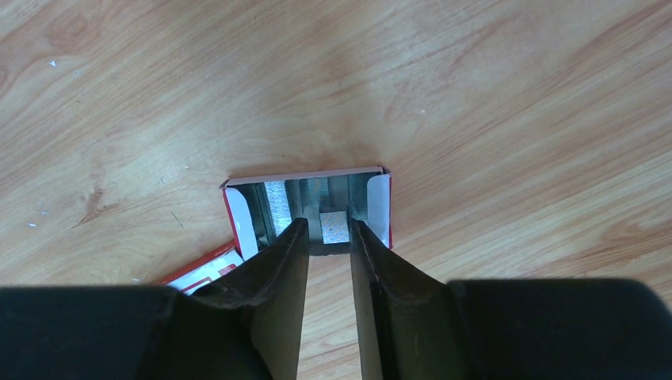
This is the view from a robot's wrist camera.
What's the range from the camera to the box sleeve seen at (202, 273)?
16.0 centimeters
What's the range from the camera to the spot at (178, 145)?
14.5 centimeters
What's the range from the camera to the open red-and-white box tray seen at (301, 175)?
14.8 centimeters
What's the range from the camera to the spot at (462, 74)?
13.0 centimeters
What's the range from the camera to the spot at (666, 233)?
15.6 centimeters
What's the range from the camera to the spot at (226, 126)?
14.1 centimeters
